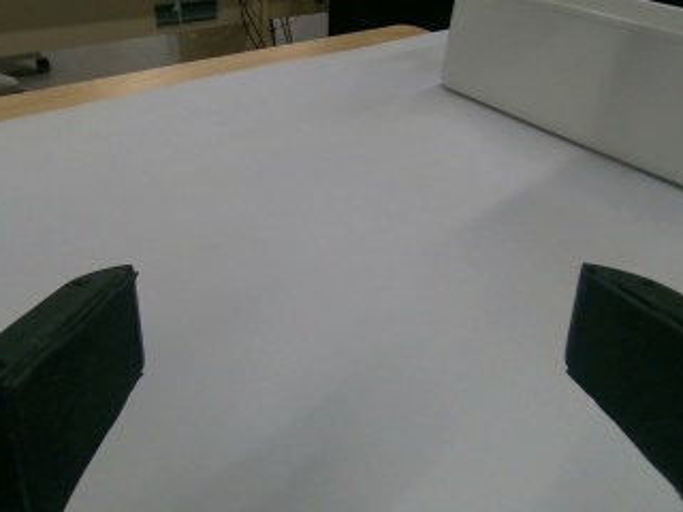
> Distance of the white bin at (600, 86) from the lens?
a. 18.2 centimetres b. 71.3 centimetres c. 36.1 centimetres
c
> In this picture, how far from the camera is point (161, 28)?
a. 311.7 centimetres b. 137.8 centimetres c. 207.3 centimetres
b
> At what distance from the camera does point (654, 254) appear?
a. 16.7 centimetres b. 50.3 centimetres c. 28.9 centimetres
c
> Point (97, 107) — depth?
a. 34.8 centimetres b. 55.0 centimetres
a
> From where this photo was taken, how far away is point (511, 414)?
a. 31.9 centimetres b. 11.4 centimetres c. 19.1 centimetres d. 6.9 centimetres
c
